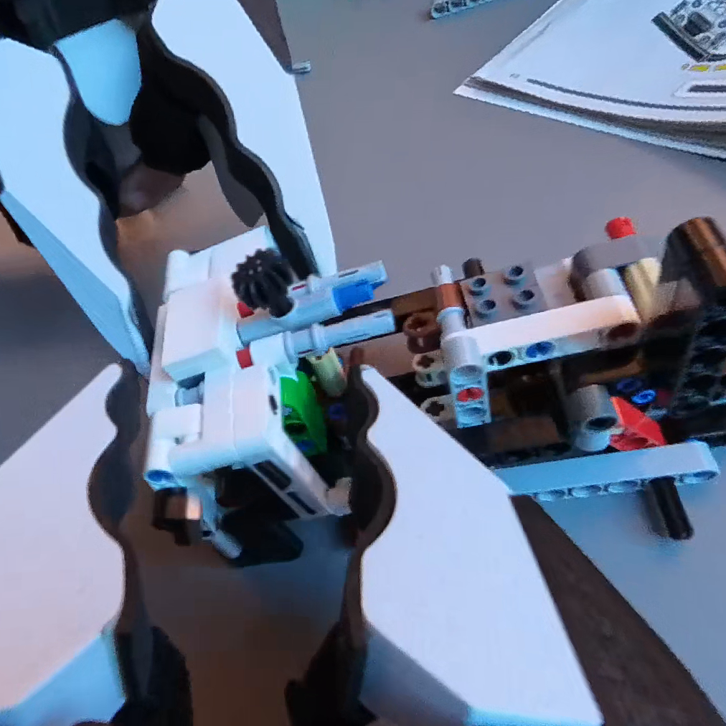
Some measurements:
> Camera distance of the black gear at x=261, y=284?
126 mm
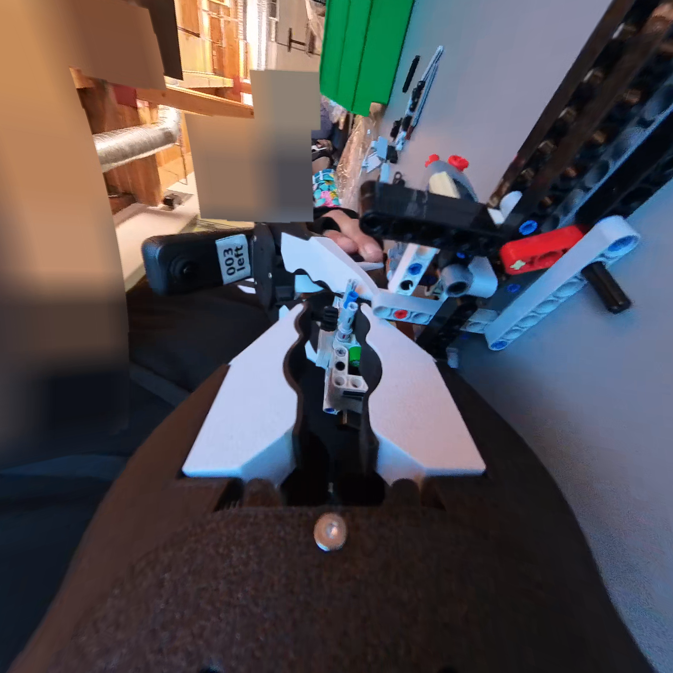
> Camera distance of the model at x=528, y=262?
90 mm
